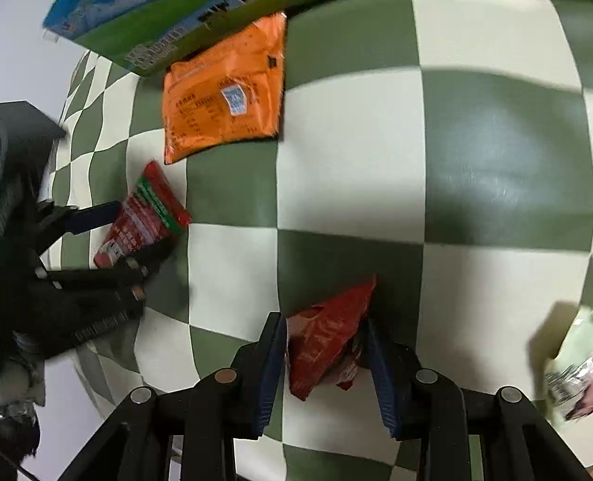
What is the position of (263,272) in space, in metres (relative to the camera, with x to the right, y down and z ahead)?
(-0.019, 0.018, 0.162)

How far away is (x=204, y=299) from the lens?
183 mm

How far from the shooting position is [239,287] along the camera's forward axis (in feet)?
0.559

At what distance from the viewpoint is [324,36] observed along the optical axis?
12.4 cm

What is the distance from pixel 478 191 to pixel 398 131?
4.2 cm

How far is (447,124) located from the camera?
100 millimetres

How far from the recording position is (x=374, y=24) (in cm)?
10.9

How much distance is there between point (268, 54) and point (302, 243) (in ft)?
0.348

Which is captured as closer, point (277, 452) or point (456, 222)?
point (456, 222)

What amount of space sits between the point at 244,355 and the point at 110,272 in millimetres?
76

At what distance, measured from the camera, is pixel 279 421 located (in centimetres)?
16.3

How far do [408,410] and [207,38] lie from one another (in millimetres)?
216

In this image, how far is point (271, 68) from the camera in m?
0.136

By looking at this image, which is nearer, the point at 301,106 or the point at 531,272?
the point at 531,272

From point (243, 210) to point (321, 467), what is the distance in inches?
6.99

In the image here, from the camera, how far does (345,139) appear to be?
0.125 meters

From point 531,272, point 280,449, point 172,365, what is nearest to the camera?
point 531,272

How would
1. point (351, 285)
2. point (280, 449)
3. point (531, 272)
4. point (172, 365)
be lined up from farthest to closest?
1. point (172, 365)
2. point (280, 449)
3. point (351, 285)
4. point (531, 272)

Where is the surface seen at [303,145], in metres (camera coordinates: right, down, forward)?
(0.003, -0.047, 0.138)

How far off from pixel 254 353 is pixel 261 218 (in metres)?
0.083

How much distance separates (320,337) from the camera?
0.114 m

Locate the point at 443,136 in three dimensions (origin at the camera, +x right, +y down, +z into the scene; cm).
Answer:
(5.9, -4.3, 10.2)

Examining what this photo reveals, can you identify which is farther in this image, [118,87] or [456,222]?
[118,87]
